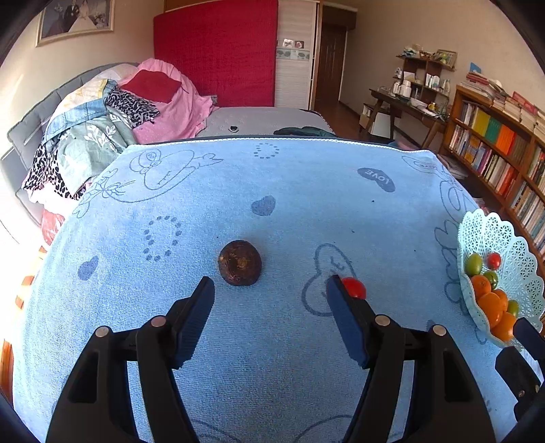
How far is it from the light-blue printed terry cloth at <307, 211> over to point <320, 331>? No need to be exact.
150 mm

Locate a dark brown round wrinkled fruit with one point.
<239, 262>

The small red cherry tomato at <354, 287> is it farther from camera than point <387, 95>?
no

